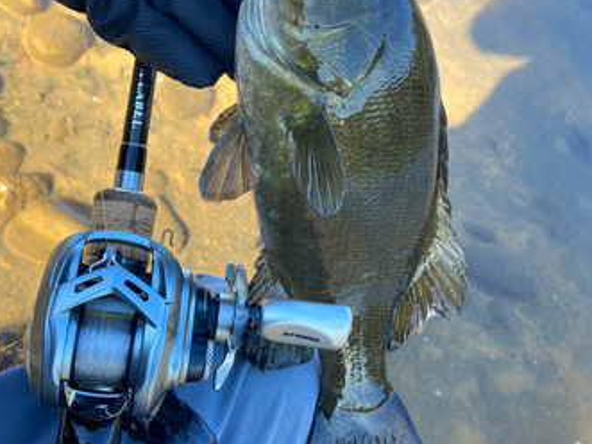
**Question:** What length does the baitcasting reel located at x=149, y=324 have?
[1] 0.061 m [2] 0.107 m [3] 0.186 m
**Answer:** [2]

**Question:** How far is the smallmouth bass located at x=340, y=169 from me, looking through this camera?
[1] 0.144 m [2] 0.282 m
**Answer:** [2]

